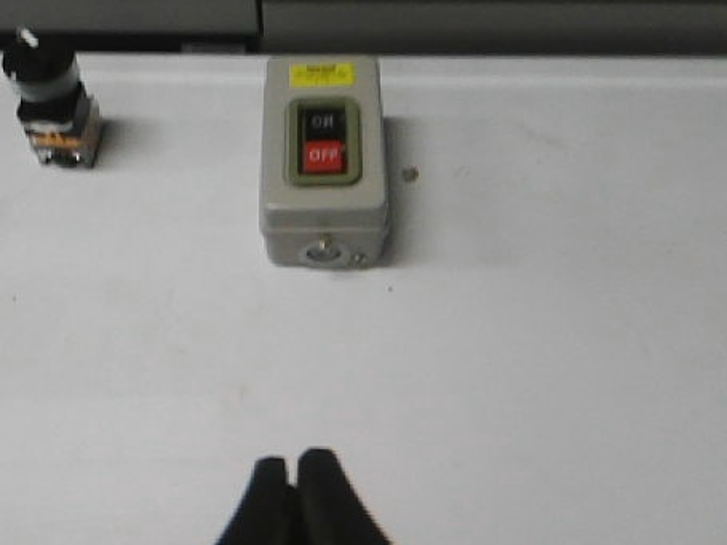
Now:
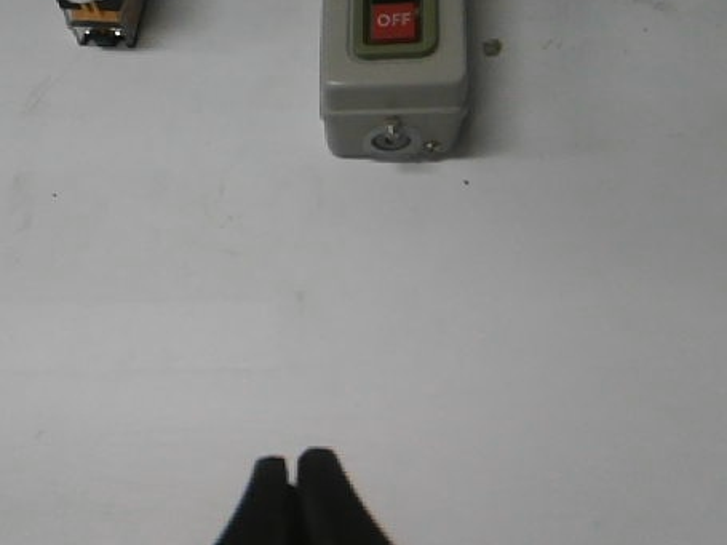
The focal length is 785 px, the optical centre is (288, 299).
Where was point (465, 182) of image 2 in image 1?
[389, 289]
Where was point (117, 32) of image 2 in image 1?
[77, 156]
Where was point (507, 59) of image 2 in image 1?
[423, 185]
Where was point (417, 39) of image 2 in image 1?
[344, 171]
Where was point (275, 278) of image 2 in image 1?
[219, 375]
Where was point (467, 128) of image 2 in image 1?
[389, 243]
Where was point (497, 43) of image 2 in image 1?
[414, 171]
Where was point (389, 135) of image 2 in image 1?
[321, 248]
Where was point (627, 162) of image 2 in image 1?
[526, 274]
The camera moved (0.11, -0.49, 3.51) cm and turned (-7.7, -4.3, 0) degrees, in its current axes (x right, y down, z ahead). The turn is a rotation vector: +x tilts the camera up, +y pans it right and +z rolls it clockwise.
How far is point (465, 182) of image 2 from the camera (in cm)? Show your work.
In image 1: (389, 289)
Lens distortion: small
With the camera's turn undone = (389, 289) rotated by (7.7, 4.3, 0) degrees = (451, 182)
Disparity in x = 451 - 465 = -14 px
Pixels from centre = 451 - 288 = 163 px
Depth = (focal length * move right - pixels from centre * move ahead) / disparity = (785 * 0.11 - 163 * 3.51) / (-14) = (86.35 - 572.13) / (-14) = -485.78 / (-14) = 34.7 cm
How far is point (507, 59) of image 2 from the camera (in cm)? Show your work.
In image 1: (423, 185)
Lens distortion: small
With the camera's turn undone = (423, 185) rotated by (7.7, 4.3, 0) degrees = (490, 72)
Disparity in x = 490 - 507 = -17 px
Pixels from centre = 490 - 288 = 202 px
Depth = (focal length * move right - pixels from centre * move ahead) / disparity = (785 * 0.11 - 202 * 3.51) / (-17) = (86.35 - 709.02) / (-17) = -622.67 / (-17) = 36.6 cm
